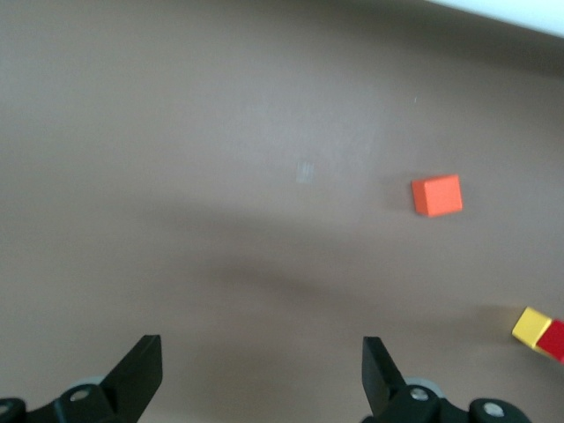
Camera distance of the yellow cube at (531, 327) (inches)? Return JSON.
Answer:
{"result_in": 20.7}
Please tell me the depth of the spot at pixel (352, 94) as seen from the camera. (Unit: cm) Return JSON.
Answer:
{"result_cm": 50.6}
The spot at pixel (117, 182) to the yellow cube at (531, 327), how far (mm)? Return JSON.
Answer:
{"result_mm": 677}
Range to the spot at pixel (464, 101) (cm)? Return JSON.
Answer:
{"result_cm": 50.9}
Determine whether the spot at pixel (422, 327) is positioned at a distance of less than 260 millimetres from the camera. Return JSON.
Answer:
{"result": false}
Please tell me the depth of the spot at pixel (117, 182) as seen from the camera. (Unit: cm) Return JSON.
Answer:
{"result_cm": 51.8}
